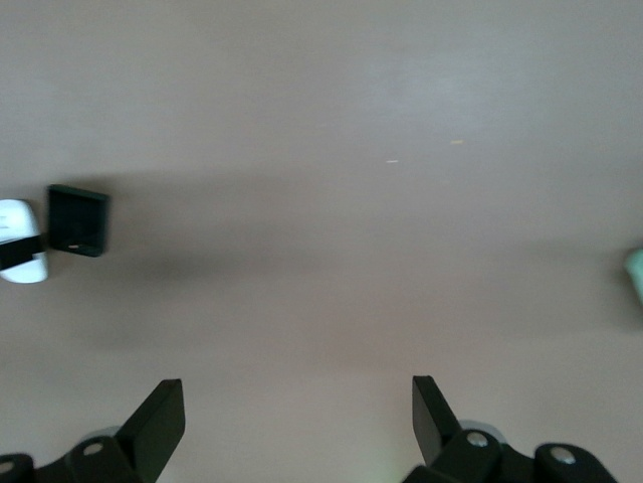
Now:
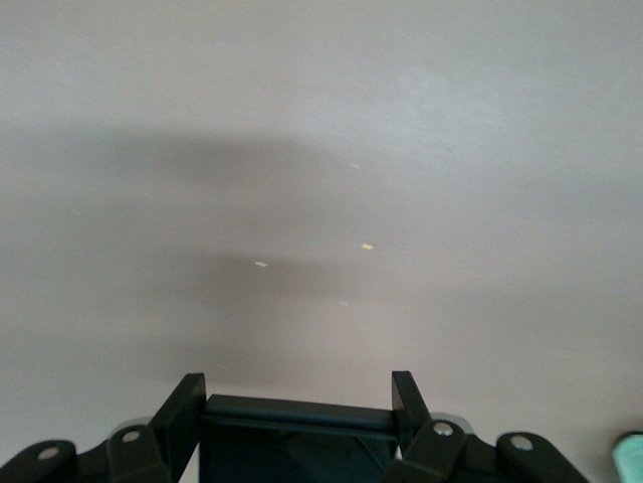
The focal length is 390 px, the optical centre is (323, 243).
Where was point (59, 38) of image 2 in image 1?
[270, 37]
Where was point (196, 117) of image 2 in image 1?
[351, 73]
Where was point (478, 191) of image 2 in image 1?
[524, 98]
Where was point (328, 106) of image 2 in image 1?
[429, 56]
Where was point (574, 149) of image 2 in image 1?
[581, 63]
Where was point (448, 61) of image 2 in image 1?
[499, 20]
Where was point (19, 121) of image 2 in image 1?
[246, 90]
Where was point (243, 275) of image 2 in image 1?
[383, 170]
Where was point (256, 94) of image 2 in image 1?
[386, 55]
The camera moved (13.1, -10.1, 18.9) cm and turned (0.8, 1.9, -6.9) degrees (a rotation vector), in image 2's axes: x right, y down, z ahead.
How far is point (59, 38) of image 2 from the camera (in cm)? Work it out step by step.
In image 1: (270, 37)
Lens distortion: small
Corrected for the turn = (270, 37) rotated by (-0.8, -1.9, 6.9) degrees = (282, 37)
Parallax in x = 282 - 59 = 223 px
Pixels from centre = 282 - 323 = -41 px
Depth = (focal length * move right - pixels from centre * move ahead) / parallax = (390 * 13.1 - (-41) * 18.9) / 223 = (5109 - (-774.9)) / 223 = 5883.9 / 223 = 26.4 cm
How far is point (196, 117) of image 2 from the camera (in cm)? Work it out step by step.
In image 1: (351, 73)
Lens distortion: small
Corrected for the turn = (351, 73) rotated by (-0.8, -1.9, 6.9) degrees = (358, 84)
Parallax in x = 358 - 196 = 162 px
Pixels from centre = 358 - 323 = 35 px
Depth = (focal length * move right - pixels from centre * move ahead) / parallax = (390 * 13.1 - 35 * 18.9) / 162 = (5109 - 661.5) / 162 = 4447.5 / 162 = 27.5 cm
